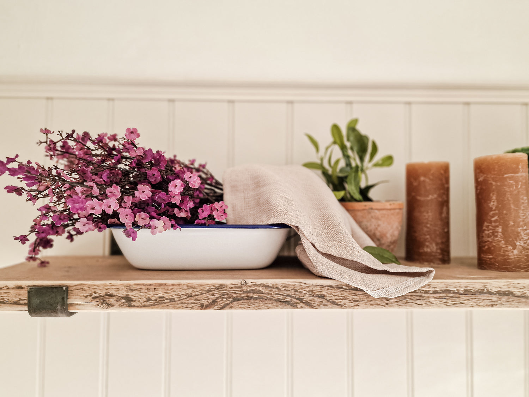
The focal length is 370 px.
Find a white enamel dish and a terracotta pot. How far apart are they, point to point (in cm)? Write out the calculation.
White enamel dish: at (204, 246), depth ≈ 48.6 cm
Terracotta pot: at (378, 220), depth ≈ 55.9 cm
Offset in the image plane ≈ 25.0 cm
Depth offset = 55.9 - 48.6 = 7.3 cm
Total distance = √(offset in the image plane² + depth offset²) = √(25.0² + 7.3²) = 26.0 cm
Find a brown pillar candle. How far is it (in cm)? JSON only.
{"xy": [428, 212], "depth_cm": 57.3}
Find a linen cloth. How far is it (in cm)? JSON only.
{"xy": [315, 226], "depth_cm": 49.7}
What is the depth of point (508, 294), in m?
0.442
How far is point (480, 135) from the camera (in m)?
0.682
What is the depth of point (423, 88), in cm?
67.8
